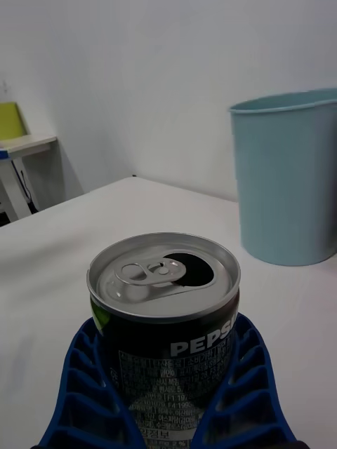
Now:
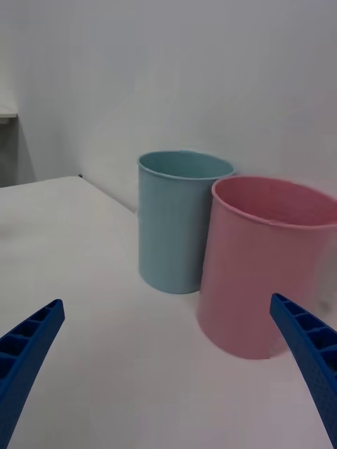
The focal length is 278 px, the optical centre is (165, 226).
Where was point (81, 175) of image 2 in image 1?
[135, 175]
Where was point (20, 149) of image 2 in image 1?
[65, 171]
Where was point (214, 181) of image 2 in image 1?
out of view
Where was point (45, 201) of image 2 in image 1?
[110, 205]
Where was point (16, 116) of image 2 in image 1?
[56, 139]
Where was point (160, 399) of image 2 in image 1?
out of view
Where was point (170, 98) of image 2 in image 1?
[234, 42]
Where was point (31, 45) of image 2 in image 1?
[59, 61]
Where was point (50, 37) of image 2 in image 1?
[77, 42]
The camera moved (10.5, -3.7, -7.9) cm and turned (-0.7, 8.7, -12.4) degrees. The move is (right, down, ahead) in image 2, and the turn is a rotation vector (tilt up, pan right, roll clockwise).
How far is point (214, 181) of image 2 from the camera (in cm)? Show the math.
Match in image 1: out of view, so can't triangulate
Estimated depth ≈ 40.4 cm
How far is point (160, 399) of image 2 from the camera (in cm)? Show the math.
Match in image 1: out of view, so can't triangulate
Estimated depth ≈ 33.8 cm
